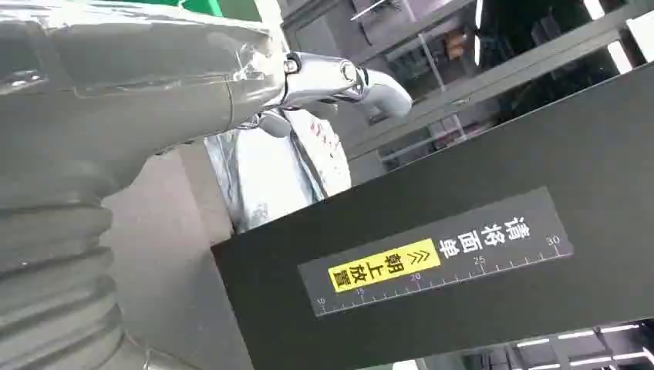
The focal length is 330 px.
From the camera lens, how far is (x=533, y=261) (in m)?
0.220

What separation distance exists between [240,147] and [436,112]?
189.0 cm

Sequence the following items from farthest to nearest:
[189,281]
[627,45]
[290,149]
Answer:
[627,45], [290,149], [189,281]

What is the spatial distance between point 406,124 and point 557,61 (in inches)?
34.63

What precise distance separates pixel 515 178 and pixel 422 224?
71 mm

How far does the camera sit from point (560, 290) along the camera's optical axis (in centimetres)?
21.5

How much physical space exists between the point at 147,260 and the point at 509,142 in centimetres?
28.8

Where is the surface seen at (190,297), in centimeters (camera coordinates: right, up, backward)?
(-12.5, -9.8, -29.0)

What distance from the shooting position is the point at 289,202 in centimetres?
42.5

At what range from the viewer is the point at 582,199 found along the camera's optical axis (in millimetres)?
207

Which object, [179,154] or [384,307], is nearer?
[384,307]

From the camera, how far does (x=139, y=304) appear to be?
24.9 cm

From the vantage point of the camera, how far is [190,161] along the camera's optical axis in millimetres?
354

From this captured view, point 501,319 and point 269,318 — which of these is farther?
point 269,318

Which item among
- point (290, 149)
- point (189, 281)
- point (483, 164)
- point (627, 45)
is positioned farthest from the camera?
point (627, 45)

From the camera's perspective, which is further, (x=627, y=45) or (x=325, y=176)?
(x=627, y=45)

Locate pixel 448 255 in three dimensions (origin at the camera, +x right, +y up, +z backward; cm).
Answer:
(8.5, -5.0, -24.1)

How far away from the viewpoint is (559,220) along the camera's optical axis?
0.696 ft

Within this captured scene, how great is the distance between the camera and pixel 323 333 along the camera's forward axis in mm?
285

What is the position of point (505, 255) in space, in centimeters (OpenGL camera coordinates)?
(11.9, -4.7, -22.6)

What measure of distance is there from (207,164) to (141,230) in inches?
4.83

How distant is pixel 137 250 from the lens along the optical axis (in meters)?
0.263

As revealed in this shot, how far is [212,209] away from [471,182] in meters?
0.260
